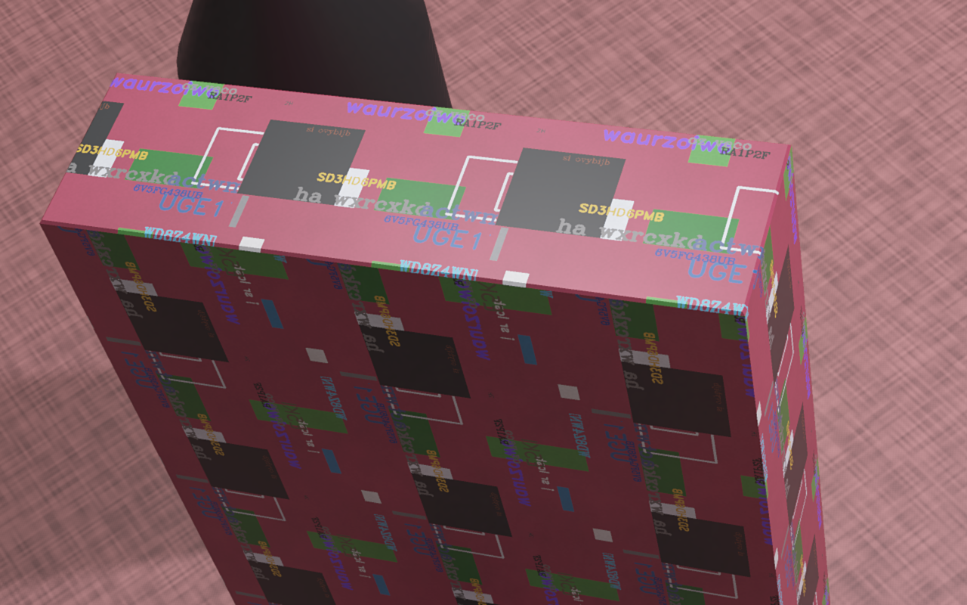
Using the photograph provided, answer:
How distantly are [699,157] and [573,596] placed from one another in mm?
176

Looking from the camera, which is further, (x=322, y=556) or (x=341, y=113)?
(x=322, y=556)

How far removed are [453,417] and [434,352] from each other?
32 millimetres

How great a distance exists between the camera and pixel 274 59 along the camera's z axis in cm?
70.2

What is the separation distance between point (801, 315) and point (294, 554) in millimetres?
200

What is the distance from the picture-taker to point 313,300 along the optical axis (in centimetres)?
59.2

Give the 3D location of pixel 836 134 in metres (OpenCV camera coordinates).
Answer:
(0.160, -0.076, 0.980)

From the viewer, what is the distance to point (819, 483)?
0.699 m

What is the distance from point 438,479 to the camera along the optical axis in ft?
2.138

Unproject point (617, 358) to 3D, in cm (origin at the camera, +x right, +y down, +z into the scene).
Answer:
(3.5, 1.5, 57.2)

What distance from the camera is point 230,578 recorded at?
2.462 ft

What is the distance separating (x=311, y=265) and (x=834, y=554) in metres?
0.344

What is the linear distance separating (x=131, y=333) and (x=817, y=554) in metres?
0.241

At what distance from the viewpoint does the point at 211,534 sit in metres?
0.726

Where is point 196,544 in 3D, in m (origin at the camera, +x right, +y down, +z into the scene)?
(-0.120, 0.101, 0.902)

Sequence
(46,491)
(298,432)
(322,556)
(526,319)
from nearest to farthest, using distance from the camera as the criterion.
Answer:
1. (526,319)
2. (298,432)
3. (322,556)
4. (46,491)

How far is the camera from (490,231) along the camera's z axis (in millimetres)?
570

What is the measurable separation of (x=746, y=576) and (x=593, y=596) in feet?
0.193

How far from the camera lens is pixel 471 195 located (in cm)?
57.9

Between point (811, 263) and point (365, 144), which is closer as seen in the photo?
point (365, 144)

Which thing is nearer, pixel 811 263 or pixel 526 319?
pixel 526 319

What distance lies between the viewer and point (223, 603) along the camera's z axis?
2.895 feet

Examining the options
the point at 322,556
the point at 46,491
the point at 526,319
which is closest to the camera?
the point at 526,319
